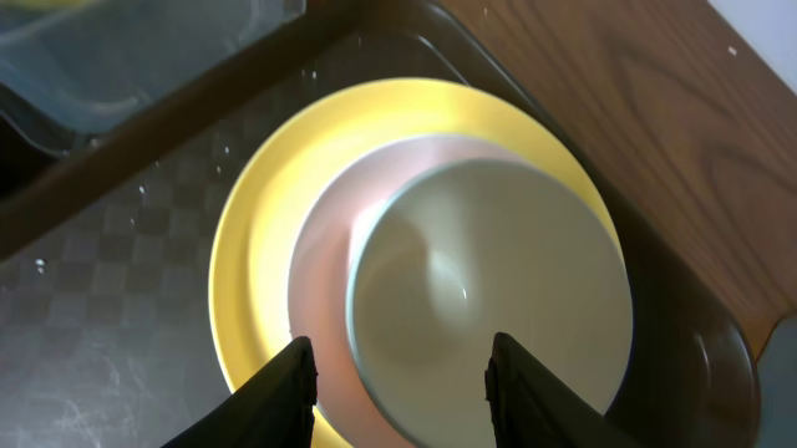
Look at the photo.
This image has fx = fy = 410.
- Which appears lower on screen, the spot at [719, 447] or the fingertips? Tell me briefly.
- In the photo, the spot at [719, 447] appears lower than the fingertips.
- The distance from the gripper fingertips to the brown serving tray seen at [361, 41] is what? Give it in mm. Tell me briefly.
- The brown serving tray is 177 mm away.
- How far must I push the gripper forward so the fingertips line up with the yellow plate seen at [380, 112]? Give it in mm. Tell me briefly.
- Something like 126 mm.
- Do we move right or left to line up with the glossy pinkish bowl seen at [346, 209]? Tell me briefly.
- I'd say left.
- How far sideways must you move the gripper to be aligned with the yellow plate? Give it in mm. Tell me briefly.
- Best guess: 8 mm to the left.
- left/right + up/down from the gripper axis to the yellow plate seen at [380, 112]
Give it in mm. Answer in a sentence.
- The gripper should go 8 mm to the left and 38 mm up.
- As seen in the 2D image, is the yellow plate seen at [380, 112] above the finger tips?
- Yes.
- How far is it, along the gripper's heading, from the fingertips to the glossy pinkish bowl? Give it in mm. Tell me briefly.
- Still 71 mm.
